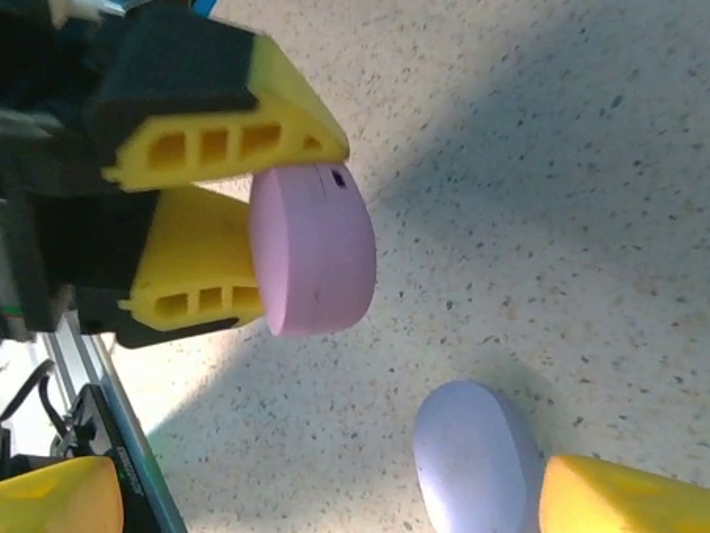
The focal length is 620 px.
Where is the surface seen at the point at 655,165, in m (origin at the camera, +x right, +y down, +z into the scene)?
(0.110, -0.037, 0.229)

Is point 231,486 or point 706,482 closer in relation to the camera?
point 706,482

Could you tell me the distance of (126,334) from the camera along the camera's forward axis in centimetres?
18.1

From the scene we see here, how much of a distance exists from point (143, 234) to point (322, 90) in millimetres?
227

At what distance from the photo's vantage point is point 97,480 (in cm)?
8.4

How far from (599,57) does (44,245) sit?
0.736 ft

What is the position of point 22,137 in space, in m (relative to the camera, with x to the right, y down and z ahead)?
(-0.072, -0.028, 0.128)

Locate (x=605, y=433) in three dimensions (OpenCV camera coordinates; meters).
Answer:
(0.085, 0.056, 0.212)

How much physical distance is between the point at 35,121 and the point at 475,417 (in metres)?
0.17

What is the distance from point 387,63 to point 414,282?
13.6 centimetres

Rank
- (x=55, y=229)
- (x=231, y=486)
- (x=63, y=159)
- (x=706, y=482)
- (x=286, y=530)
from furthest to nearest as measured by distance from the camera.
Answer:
(x=231, y=486) → (x=286, y=530) → (x=706, y=482) → (x=55, y=229) → (x=63, y=159)

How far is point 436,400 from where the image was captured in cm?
23.0

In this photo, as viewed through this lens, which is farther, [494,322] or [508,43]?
[508,43]

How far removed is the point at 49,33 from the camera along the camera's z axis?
143mm

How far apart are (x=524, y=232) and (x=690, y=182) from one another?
0.06m

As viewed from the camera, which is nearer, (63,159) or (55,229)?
(63,159)

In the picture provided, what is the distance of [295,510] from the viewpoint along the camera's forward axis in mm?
292

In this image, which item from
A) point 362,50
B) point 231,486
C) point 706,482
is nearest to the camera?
point 706,482

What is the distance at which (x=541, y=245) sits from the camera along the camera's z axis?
0.820 feet

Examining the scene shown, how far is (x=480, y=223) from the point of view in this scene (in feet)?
0.90

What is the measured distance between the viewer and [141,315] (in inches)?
6.91

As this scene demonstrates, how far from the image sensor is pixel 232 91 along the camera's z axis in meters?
0.14

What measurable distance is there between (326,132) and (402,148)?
0.17 m
